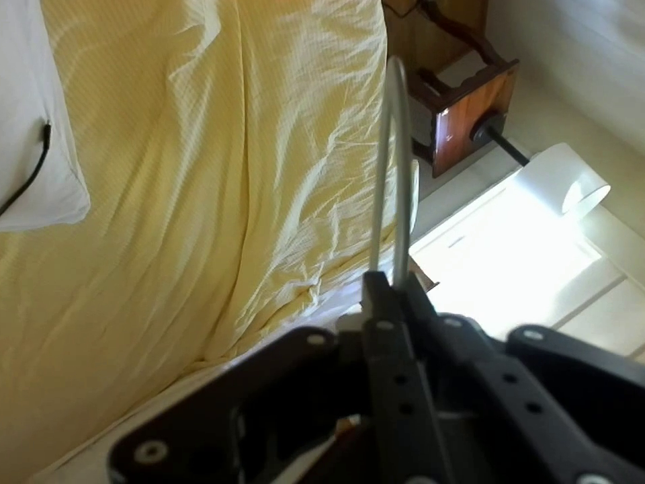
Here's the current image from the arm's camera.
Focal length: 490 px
What's the straight distance from the spot at column 431, row 76 over to the spot at column 377, row 388?
A: 2.59 m
B: 9.15 m
C: 4.87 m
D: 17.17 m
-> A
Is the spot at column 64, row 438 more distant from the camera than 1 m?
A: No
B: Yes
-> B
Work out how far the spot at column 377, row 388 is from the camera's viewpoint.
A: 0.10 m
B: 0.06 m
-> A
